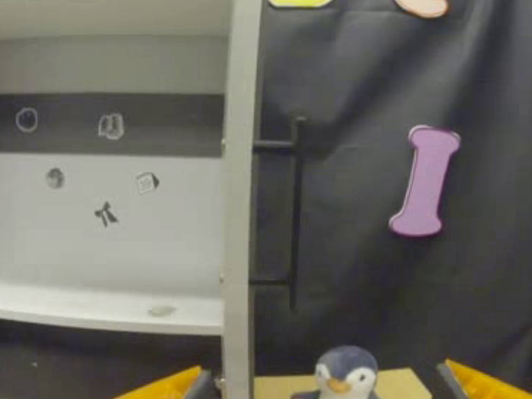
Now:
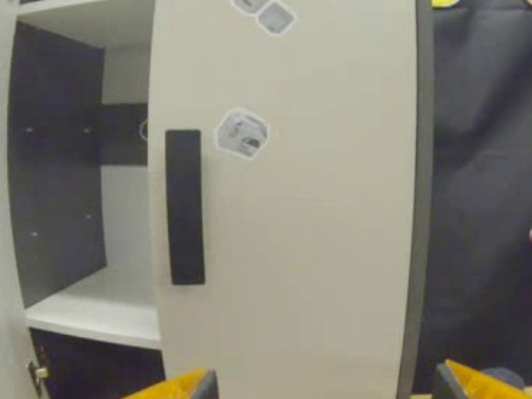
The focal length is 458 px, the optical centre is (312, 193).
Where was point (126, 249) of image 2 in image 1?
[5, 232]
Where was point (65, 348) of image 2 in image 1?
out of view
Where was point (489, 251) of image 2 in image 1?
[351, 239]
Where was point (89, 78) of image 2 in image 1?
out of view
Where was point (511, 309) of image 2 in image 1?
[373, 295]
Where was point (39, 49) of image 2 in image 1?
out of view
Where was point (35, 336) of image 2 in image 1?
out of view
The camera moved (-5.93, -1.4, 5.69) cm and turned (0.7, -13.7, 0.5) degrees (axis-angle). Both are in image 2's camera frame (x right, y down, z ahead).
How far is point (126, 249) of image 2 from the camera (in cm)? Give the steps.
Same point in image 1: (5, 232)
Lens distortion: too large to triangulate
Depth by eye ≈ 77.1 cm
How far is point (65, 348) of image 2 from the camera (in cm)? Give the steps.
Same point in image 1: out of view, so can't triangulate
Depth by eye ≈ 58.6 cm
